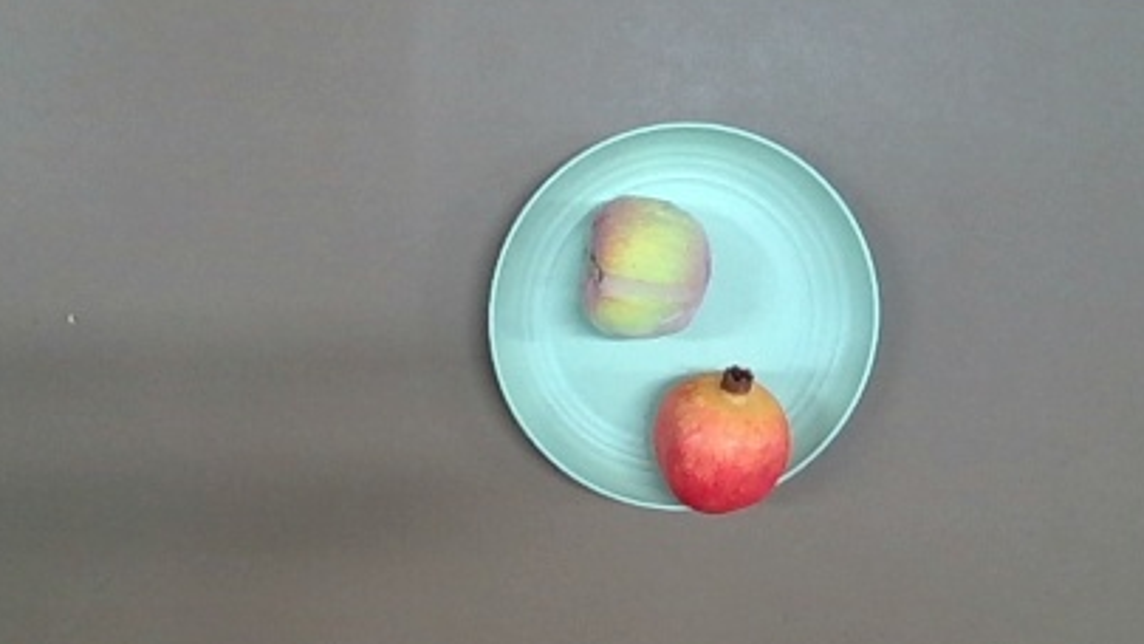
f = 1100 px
**Question:** Would turning the camera left reduce the error in centring the green plate @ <789, 312>?
A. yes
B. no
**Answer:** B.

**Question:** To look directly at the green plate @ <789, 312>, should a person sharing the camera's viewpoint turn right or left?
A. right
B. left
**Answer:** A.

